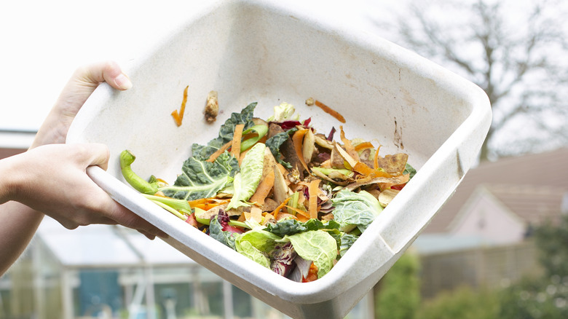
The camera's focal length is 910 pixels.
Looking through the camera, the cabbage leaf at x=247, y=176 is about 950mm away.
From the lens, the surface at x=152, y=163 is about 1013mm away.
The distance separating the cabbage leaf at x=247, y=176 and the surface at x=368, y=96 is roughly 165mm.
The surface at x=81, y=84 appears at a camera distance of 968mm.
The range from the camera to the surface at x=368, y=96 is 1000mm.
